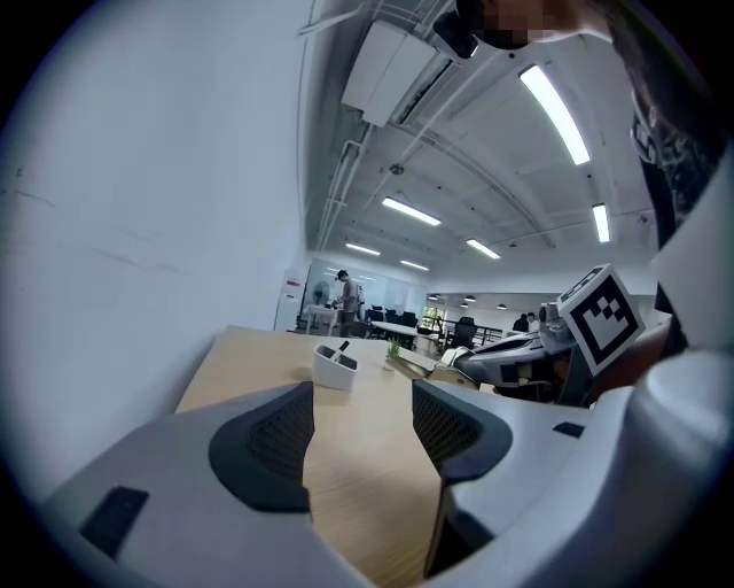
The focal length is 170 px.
Input: How much greater is the camera distance to the spot at column 330, row 258 than to the spot at column 272, row 173?
Output: Roughly 4.27 meters.
Input: For this image, determine the depth of the spot at column 482, row 155.
Output: 1.91 meters from the camera.
Input: How far from the camera would you say the spot at column 376, row 265 is?
Output: The depth is 5.28 meters.
Input: Measure the spot at column 376, row 265 to the spot at column 272, row 173, straight line.
Output: Somewhere around 4.47 meters.
Input: Along the viewing direction, how far away is the spot at column 317, row 234?
Output: About 5.09 meters from the camera.
Input: What depth does the camera see the spot at column 499, row 283 at?
Output: Roughly 4.49 meters.
Input: Along the viewing direction, how far away is the spot at column 401, row 293?
Output: 5.21 meters or so.
